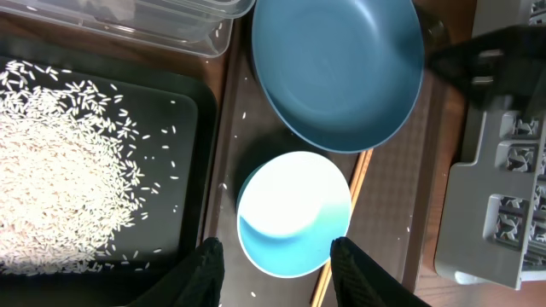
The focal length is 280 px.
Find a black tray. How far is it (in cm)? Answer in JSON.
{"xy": [150, 88], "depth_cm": 24.4}
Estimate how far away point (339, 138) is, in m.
0.30
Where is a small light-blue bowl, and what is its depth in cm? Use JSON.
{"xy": [294, 195], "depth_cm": 30.2}
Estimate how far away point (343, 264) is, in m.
0.08
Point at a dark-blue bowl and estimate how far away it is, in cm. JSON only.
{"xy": [338, 49], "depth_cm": 31.7}
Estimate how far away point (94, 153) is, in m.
0.23
